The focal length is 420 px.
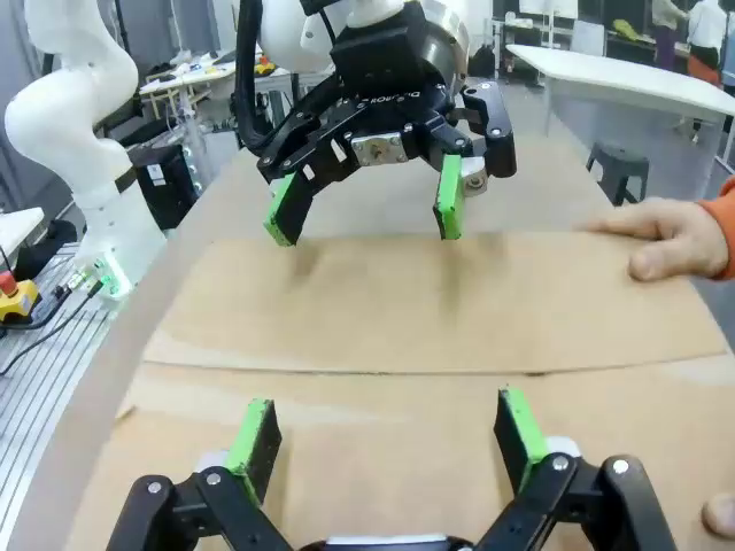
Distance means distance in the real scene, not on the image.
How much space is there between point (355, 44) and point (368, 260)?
0.136 metres

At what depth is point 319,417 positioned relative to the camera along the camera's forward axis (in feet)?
0.608

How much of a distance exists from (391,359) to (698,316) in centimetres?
20.0

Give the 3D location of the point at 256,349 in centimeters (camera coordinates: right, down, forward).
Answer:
(-5.7, 3.4, 22.4)

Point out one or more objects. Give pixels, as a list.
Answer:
- white table [620, 71]

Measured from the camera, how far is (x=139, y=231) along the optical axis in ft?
1.986

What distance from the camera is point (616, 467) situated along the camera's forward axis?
0.263 feet

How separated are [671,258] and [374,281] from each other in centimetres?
20.3

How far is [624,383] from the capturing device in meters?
0.178

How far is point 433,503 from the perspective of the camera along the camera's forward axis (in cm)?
14.7

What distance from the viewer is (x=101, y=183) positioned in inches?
20.72

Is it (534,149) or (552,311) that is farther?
(534,149)

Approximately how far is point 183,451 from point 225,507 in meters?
0.110

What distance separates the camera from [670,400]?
0.166 metres

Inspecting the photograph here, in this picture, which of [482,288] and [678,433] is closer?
[678,433]

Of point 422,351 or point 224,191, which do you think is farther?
point 224,191

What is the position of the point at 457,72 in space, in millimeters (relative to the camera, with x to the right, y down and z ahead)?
(65, -144, 250)

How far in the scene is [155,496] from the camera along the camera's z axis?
0.267ft
